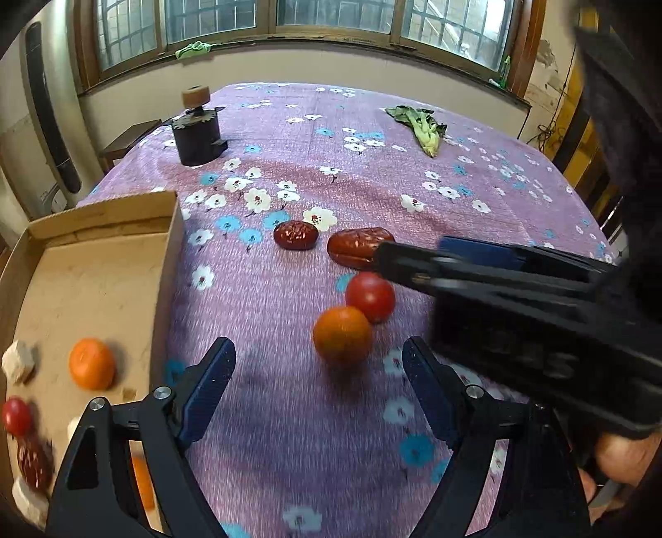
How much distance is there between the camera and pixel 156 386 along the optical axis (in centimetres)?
10.1

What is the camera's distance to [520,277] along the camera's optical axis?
0.059 metres

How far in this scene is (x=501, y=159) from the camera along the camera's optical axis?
0.350 m

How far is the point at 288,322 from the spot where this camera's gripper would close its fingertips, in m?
0.029

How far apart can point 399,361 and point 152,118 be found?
170.4 centimetres

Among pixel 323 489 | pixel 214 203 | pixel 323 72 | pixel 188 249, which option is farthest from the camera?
pixel 323 72

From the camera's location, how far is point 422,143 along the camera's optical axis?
308mm

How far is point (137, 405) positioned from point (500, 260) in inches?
7.05

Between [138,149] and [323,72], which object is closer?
[138,149]

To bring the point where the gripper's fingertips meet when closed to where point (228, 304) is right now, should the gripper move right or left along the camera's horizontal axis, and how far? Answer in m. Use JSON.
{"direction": "left", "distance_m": 0.058}

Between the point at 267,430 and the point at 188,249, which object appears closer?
the point at 267,430

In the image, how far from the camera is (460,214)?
0.228m

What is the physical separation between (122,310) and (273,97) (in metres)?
0.471

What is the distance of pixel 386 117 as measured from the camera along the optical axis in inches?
14.95

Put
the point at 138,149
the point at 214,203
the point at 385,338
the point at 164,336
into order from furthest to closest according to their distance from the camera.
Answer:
the point at 138,149 > the point at 214,203 > the point at 385,338 > the point at 164,336

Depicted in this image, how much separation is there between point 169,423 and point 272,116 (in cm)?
41.7

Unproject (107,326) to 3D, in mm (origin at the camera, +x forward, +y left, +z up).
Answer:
(129, 146, -38)

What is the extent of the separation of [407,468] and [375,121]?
440mm

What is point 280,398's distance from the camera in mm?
126

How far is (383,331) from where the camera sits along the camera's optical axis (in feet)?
0.502

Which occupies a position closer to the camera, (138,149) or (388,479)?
(388,479)

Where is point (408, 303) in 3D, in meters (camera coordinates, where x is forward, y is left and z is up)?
(0.165, -0.061, -0.022)

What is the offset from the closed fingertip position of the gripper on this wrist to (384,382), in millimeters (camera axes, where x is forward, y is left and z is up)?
(3, -38, -29)

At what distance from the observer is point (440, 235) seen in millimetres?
198

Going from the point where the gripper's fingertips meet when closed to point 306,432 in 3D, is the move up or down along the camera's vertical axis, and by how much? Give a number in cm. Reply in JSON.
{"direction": "down", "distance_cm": 5.0}

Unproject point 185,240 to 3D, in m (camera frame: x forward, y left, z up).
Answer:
(0.187, 0.108, 0.025)

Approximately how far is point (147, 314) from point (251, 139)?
0.256 metres
